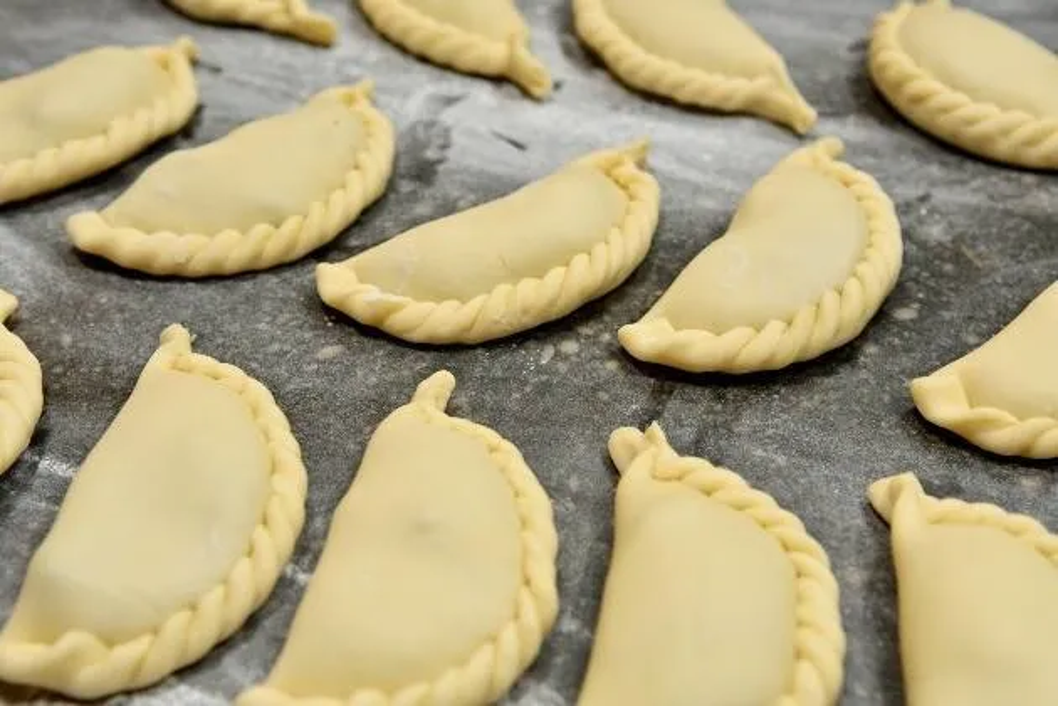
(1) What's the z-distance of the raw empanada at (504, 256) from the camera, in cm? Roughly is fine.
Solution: 61 cm
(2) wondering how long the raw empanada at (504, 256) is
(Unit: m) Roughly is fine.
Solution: 0.12 m
